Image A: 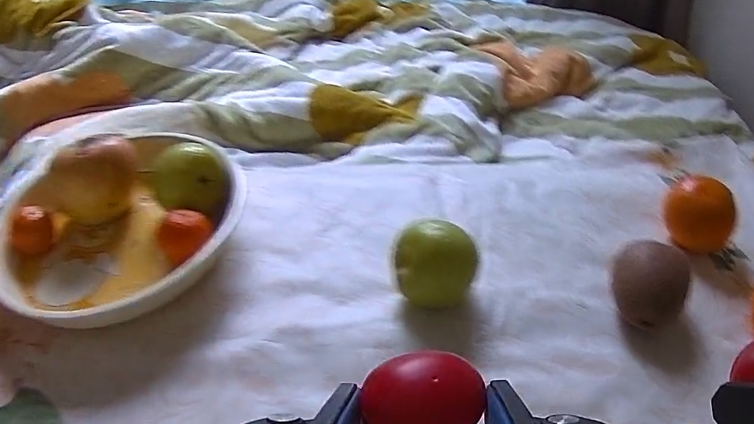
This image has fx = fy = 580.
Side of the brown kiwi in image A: right.
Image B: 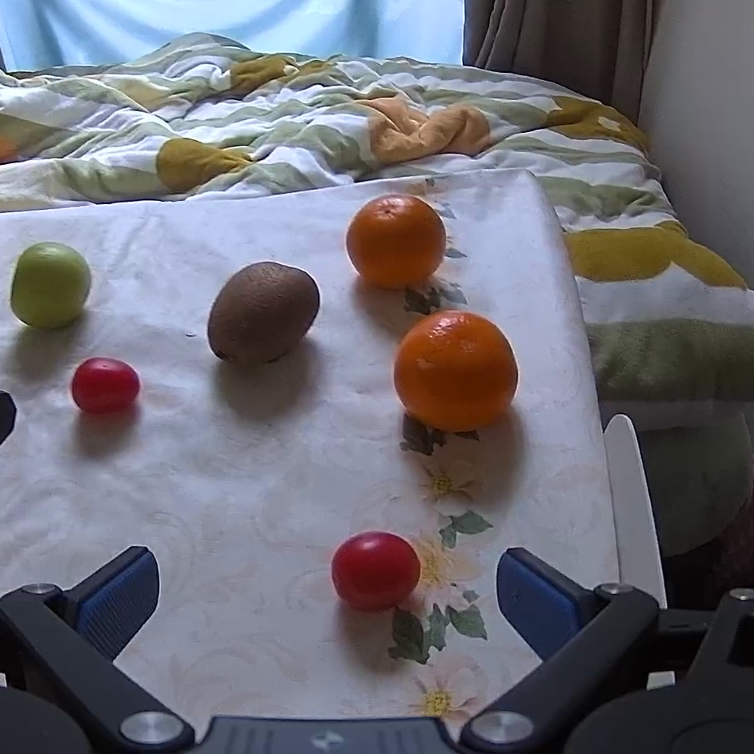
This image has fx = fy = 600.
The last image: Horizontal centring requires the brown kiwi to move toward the right.
